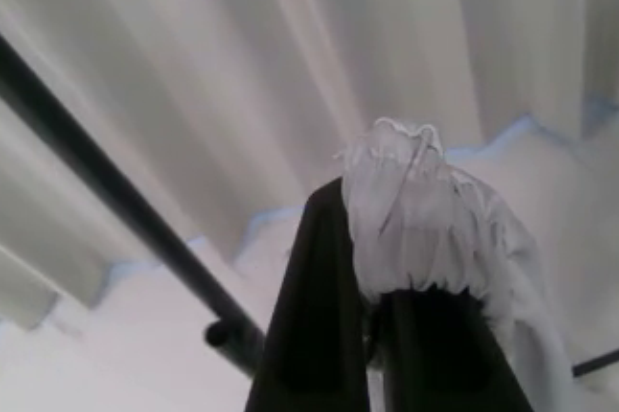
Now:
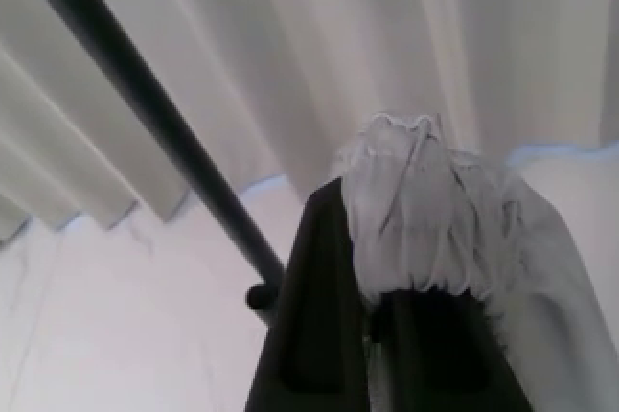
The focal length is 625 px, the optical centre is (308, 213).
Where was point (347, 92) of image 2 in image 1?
[246, 141]
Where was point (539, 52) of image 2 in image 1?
[412, 70]
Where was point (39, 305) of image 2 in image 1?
out of view
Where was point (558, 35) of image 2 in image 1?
[425, 51]
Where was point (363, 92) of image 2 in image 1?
[261, 138]
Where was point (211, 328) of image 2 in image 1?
[162, 402]
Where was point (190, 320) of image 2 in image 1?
[138, 400]
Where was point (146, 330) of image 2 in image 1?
out of view
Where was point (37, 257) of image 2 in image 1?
out of view
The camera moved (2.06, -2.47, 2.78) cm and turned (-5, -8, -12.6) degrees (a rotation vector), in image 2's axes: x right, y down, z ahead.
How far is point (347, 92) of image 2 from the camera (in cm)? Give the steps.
Match in image 1: (246, 141)
Lens distortion: small
Without the rotation = (246, 141) rotated by (5, 8, 12.6) degrees = (356, 83)
Parallax in x = 356 - 347 = 9 px, too small to triangulate
Depth by eye ≈ 130.0 cm
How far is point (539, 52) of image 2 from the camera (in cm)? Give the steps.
Match in image 1: (412, 70)
Lens distortion: small
Without the rotation = (412, 70) rotated by (5, 8, 12.6) degrees = (545, 43)
Parallax in y = 43 - 52 = -9 px, too small to triangulate
Depth by eye ≈ 113.9 cm
